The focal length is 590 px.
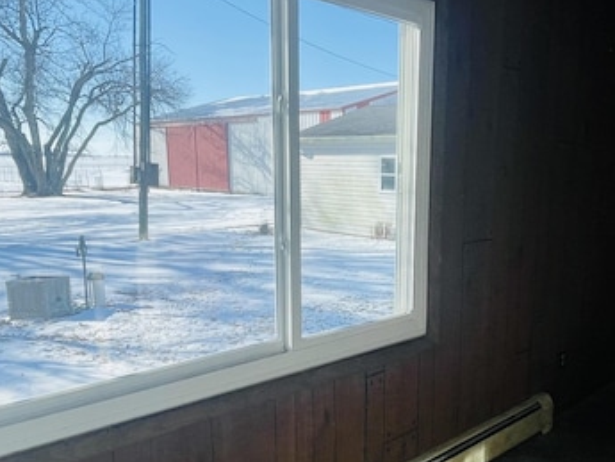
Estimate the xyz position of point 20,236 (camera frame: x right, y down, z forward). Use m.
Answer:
(-0.67, 0.02, 1.56)

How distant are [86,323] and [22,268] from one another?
20 centimetres

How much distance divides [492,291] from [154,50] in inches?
67.7

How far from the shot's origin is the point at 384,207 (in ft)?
7.51

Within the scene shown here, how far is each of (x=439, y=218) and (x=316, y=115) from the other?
2.24ft

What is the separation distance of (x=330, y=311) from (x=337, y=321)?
0.05 metres

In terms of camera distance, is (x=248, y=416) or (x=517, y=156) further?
(x=517, y=156)

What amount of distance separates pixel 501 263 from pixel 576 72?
1139mm

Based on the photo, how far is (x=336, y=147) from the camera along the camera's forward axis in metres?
2.11

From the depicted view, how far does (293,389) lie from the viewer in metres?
1.95

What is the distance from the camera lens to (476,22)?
2.44m

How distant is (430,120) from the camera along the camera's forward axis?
7.53 feet

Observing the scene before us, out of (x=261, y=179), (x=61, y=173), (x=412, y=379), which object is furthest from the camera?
(x=412, y=379)

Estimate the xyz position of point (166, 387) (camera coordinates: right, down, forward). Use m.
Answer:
(-0.38, 0.44, 1.71)

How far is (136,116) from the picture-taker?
170 cm

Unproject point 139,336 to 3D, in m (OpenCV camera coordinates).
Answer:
(-0.45, 0.30, 1.71)

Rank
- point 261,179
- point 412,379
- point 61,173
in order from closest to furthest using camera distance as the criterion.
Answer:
point 61,173 → point 261,179 → point 412,379

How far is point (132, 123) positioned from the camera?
1.70 meters

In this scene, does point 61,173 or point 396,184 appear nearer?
point 61,173

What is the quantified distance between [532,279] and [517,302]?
0.52 feet

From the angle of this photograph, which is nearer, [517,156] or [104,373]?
[104,373]

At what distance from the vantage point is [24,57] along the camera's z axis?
152cm

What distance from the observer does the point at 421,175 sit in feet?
7.55
